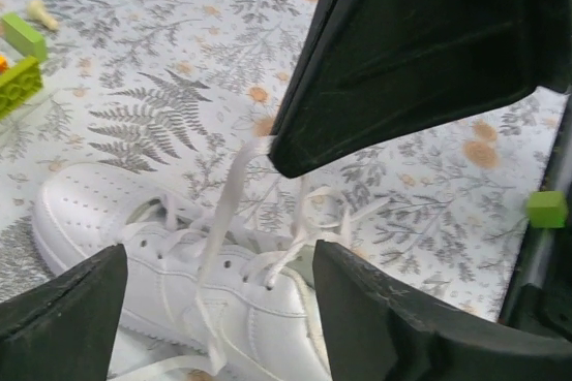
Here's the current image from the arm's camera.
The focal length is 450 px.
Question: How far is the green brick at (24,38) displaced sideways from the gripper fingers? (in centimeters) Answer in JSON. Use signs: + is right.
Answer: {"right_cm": -18}

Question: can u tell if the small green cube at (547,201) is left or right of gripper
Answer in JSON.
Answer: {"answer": "right"}

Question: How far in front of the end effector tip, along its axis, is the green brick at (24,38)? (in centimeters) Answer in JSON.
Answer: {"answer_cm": 29}

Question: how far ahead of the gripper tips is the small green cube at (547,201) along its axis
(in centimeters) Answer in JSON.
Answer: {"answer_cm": 18}

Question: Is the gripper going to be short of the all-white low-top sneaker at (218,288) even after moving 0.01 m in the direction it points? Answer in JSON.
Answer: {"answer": true}

